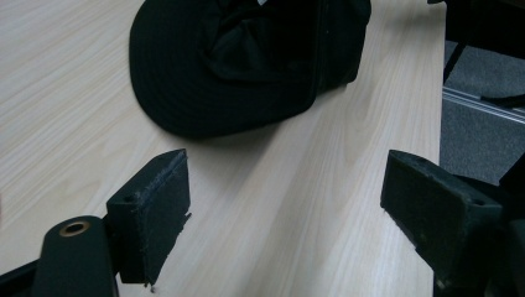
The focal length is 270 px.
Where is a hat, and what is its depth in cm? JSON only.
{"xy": [235, 60], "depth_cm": 28.0}
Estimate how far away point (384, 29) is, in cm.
34.3
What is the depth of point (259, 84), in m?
0.260
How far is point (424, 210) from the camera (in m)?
0.078
